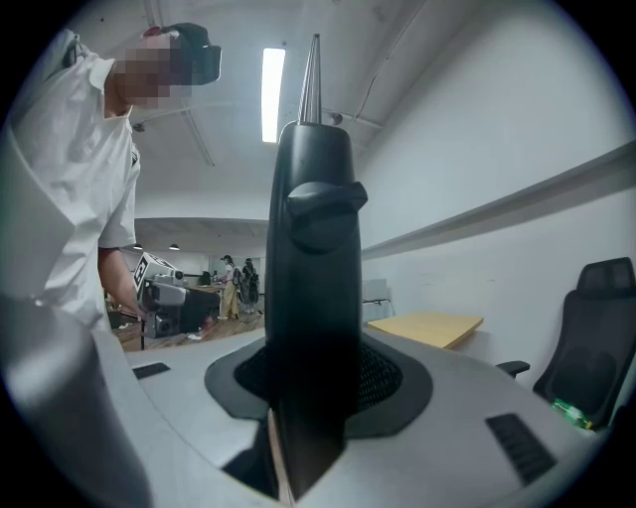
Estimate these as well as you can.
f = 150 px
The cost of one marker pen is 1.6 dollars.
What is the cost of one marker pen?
One marker pen costs 1.6 dollars.
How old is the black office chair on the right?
The photo cannot show that.
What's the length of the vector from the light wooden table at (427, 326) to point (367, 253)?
1.78 m.
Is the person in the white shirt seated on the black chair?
No, they are not.
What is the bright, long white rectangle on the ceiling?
A ceiling light.
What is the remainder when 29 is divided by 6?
The remainder when 29 is divided by 6 is 5.
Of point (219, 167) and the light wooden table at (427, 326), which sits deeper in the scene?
Point (219, 167).
